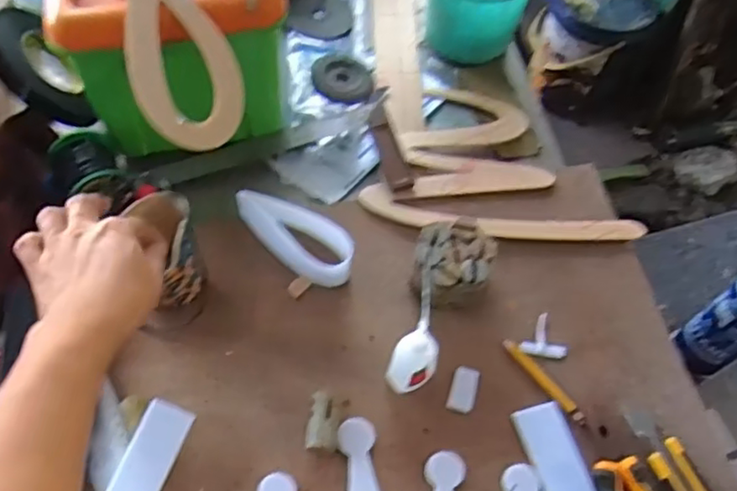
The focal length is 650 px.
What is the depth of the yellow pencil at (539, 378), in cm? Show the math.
Opposite edges: (505, 340), (586, 424)
Real span across the line of sight ≈ 10.4 cm
Apparent span = √((586 - 505)² + (424 - 340)²) = 117 px
Depth = focal length · real span / apparent span = 650 · 10.4 / 117 = 57.8 cm
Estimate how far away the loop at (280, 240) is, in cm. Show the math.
Opposite edges: (235, 200), (351, 266)
Real span across the line of sight ≈ 12.9 cm
Apparent span = √((351 - 235)² + (266 - 200)²) = 133 px
Depth = focal length · real span / apparent span = 650 · 12.9 / 133 = 63.0 cm
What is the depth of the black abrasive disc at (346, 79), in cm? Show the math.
Opposite edges: (311, 79), (373, 79)
Real span across the line of sight ≈ 7.2 cm
Apparent span = 373 - 311 = 62 px
Depth = focal length · real span / apparent span = 650 · 7.2 / 62 = 75.5 cm
